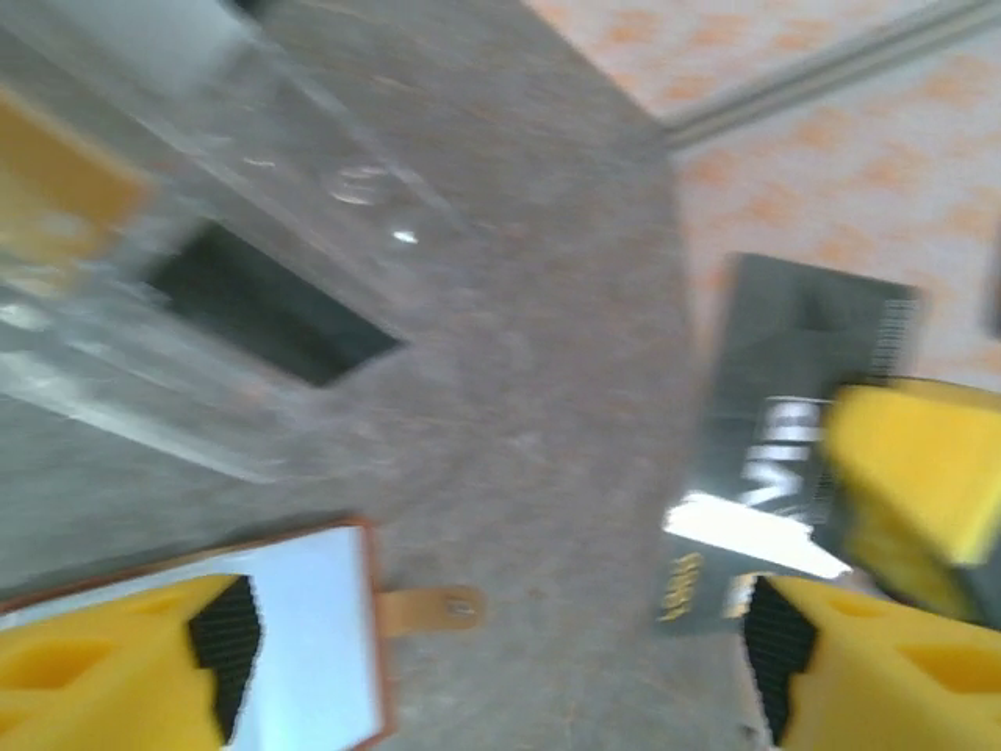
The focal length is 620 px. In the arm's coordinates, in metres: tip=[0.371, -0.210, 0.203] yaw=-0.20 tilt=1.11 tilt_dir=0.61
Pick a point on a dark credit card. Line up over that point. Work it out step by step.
Dark credit card: pixel (785, 391)
Going straight down, the gripper lands at: (49, 573)
Gap right in the image ≈ 0.061 m
Gap up in the image ≈ 0.039 m
Image right, in the arm's axes = (cos(yaw), sin(yaw)) = (cos(-0.20), sin(-0.20)) = (0.980, -0.199)
Image up, in the arm's axes = (-sin(yaw), cos(yaw)) = (0.199, 0.980)
Move = gap right · image right + gap up · image up = 0.061 · (0.980, -0.199) + 0.039 · (0.199, 0.980) = (0.068, 0.026) m
Target = tip + move = (0.371, -0.210) + (0.068, 0.026) = (0.439, -0.184) m
Length of the move = √(0.068² + 0.026²) = 0.073 m
Lined up before the move (within 0.02 m)? 0.073 ≥ 0.02, so no
